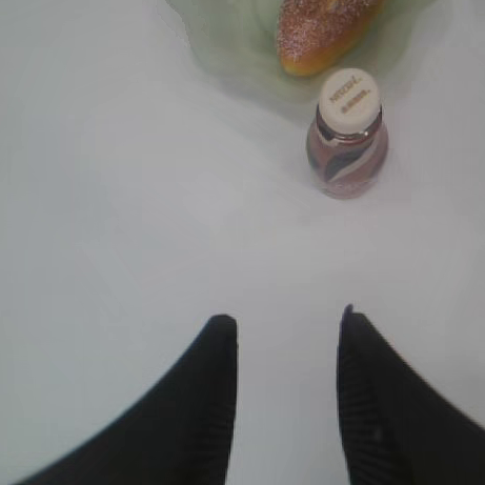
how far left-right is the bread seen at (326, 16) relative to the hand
Around 3.2 cm to the right.
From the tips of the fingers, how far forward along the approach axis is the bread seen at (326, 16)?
The bread seen at (326, 16): 30.9 cm.
